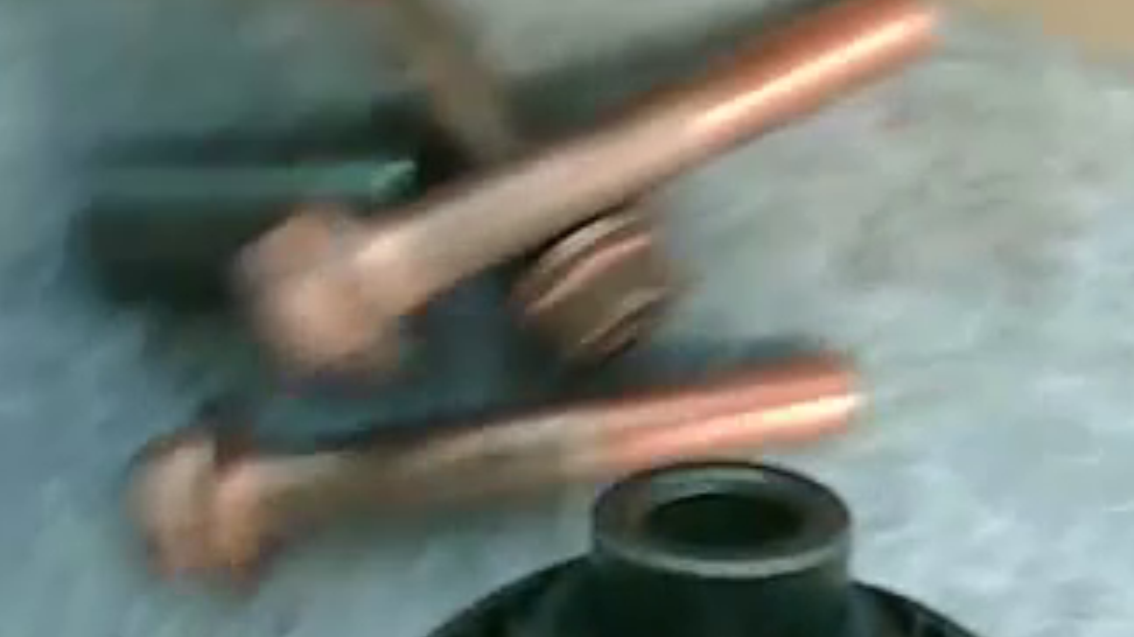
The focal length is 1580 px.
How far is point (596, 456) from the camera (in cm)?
16.3
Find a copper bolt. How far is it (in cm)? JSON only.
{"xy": [215, 505], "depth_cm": 15.8}
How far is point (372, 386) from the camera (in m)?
0.173
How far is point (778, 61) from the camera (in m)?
0.166
